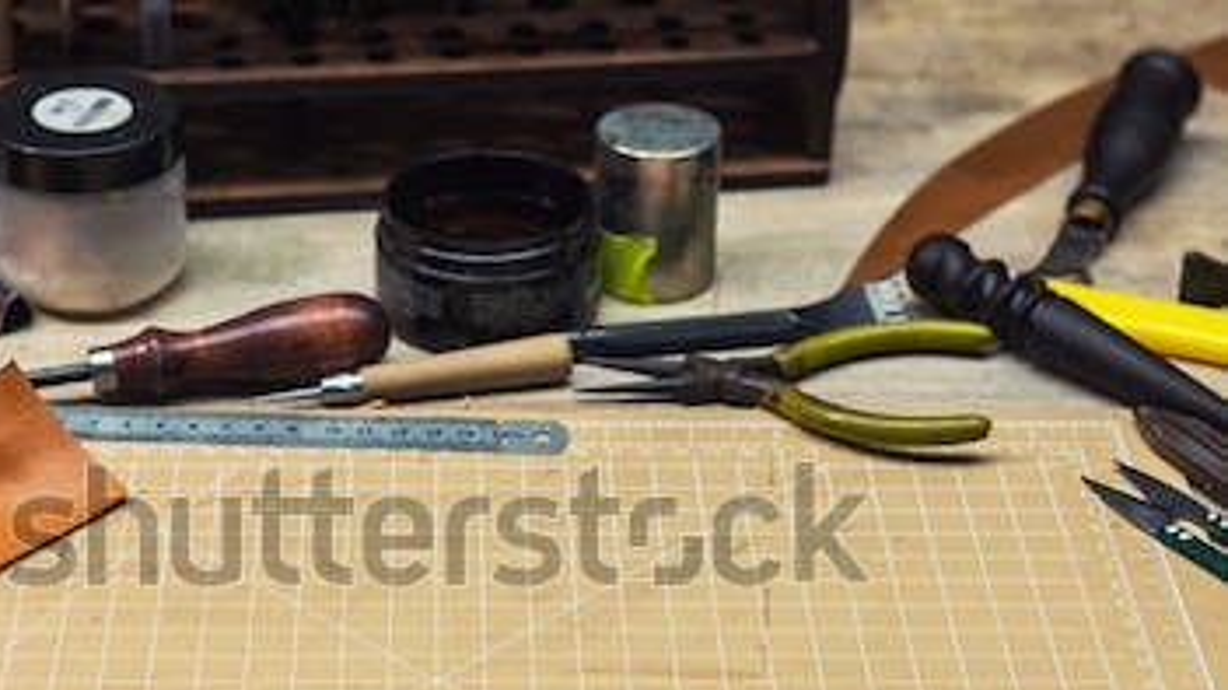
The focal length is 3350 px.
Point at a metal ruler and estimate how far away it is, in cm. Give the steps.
Location: (316, 432)
Endpoints: (54, 411), (565, 439)
Span in pixels = sqrt((565 - 54)**2 + (439 - 411)**2) = 512 px
Physical span ~ 15.9 cm
Distance = focal length * physical span / span in pixels = 3350 * 15.9 / 512 = 104.0 cm
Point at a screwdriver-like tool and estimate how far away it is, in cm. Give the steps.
Location: (236, 352)
Endpoints: (33, 383), (390, 327)
Span in pixels = sqrt((390 - 33)**2 + (383 - 327)**2) = 361 px
Physical span ~ 11.4 cm
Distance = focal length * physical span / span in pixels = 3350 * 11.4 / 361 = 105.8 cm
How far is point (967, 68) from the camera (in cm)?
127.7
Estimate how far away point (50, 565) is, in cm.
98.8
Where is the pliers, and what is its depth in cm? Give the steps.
Location: (806, 362)
Endpoints: (582, 387), (995, 348)
Span in pixels = sqrt((995 - 582)**2 + (387 - 348)**2) = 415 px
Physical span ~ 13.1 cm
Distance = focal length * physical span / span in pixels = 3350 * 13.1 / 415 = 105.7 cm
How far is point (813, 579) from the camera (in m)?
0.986
